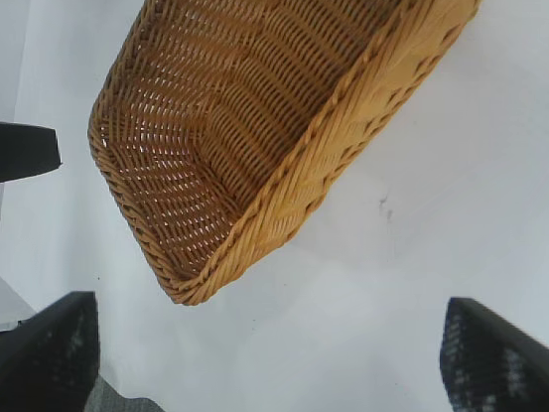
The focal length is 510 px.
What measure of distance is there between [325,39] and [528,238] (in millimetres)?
176

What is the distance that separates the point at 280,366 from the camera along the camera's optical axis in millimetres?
357

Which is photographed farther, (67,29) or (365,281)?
(67,29)

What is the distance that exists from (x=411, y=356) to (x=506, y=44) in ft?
0.580

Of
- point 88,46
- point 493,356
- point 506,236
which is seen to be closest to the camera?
point 493,356

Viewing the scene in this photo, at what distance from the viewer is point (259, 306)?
1.213ft

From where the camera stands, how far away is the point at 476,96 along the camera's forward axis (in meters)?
0.274

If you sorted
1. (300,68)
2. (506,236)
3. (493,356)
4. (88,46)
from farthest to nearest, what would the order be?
(88,46) > (300,68) > (506,236) > (493,356)

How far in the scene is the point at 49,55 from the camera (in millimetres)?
598

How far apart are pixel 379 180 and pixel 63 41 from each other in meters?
0.439

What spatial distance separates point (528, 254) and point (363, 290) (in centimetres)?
9.6

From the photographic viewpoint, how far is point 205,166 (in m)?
0.404

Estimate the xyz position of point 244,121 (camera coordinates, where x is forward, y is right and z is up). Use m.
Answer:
(0.380, -0.022, 0.063)

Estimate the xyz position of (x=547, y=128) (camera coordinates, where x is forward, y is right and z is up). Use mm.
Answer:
(252, 134, 38)

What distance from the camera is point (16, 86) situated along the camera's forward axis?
660mm

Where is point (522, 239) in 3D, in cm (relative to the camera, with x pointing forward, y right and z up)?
(25.7, 12.4, -1.7)

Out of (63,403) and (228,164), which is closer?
(63,403)

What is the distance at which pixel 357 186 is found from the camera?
32.0 centimetres

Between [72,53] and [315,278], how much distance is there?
39.8 centimetres

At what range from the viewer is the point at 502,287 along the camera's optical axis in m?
0.262

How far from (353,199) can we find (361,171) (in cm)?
1.8

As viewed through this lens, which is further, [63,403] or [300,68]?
[300,68]

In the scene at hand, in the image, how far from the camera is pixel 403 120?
30.1cm
